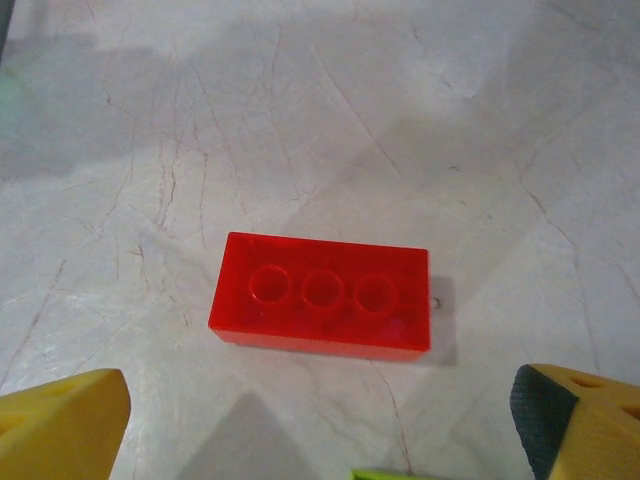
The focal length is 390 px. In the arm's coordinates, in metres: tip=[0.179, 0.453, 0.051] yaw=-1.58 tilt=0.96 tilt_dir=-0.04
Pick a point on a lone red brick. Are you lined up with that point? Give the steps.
Lone red brick: pixel (320, 294)
Where the gripper would land if lowered straight down: (317, 406)
Gap right in the picture ≈ 0.001 m
Gap up in the picture ≈ 0.030 m
Picture right, in the arm's axes = (cos(yaw), sin(yaw)) = (cos(-1.58), sin(-1.58)) = (-0.009, -1.000)
Picture up, in the arm's axes = (-sin(yaw), cos(yaw)) = (1.000, -0.009)
Move = gap right × picture right + gap up × picture up = 0.001 × (-0.009, -1.000) + 0.030 × (1.000, -0.009) = (0.030, -0.001) m
Goal = tip + move = (0.179, 0.453) + (0.030, -0.001) = (0.209, 0.452) m
Distance to move = √(0.030² + (-0.001)²) = 0.030 m
Lined up (within 0.02 m)? 0.030 ≥ 0.02, so no
